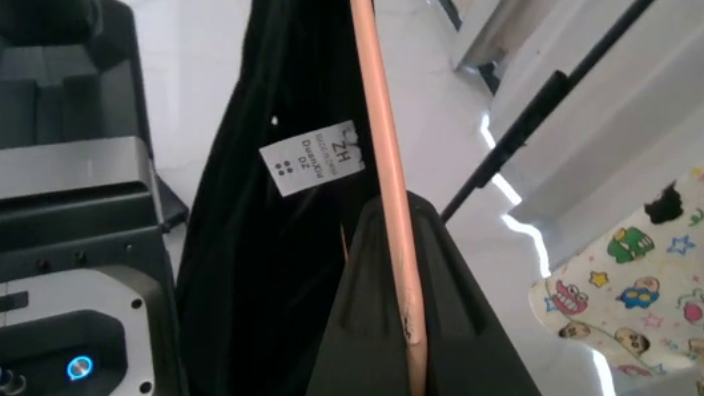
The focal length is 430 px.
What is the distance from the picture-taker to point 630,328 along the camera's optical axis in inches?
22.37

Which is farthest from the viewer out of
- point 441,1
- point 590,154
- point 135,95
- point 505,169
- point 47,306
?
point 441,1

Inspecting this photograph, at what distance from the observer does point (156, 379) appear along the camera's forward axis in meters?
0.300

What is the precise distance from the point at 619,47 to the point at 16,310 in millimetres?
1458

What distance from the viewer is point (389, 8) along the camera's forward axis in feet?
6.754

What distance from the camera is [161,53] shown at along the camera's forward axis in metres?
1.451

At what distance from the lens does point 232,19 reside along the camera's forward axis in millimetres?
1653

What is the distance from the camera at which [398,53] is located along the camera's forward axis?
6.158 ft

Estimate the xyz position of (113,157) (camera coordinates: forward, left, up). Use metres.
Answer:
(0.363, 0.199, 0.034)

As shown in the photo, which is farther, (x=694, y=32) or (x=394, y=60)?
(x=394, y=60)

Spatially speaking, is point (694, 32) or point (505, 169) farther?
point (505, 169)

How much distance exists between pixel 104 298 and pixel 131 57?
24.5 centimetres

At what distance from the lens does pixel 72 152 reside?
0.357m

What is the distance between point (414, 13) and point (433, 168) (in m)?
0.957

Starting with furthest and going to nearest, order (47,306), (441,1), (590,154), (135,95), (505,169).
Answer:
1. (441,1)
2. (505,169)
3. (590,154)
4. (135,95)
5. (47,306)

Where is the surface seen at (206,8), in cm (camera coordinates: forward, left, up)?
(164.9, 54.6, 71.7)

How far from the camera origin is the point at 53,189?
1.103ft

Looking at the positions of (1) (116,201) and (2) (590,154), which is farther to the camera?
(2) (590,154)

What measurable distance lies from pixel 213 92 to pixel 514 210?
3.611ft

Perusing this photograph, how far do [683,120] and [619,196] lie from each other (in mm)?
259

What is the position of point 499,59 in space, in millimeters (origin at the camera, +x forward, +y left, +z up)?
(1891, -653, 613)

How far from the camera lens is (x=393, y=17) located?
2024 mm

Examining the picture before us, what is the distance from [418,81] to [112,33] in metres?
1.494
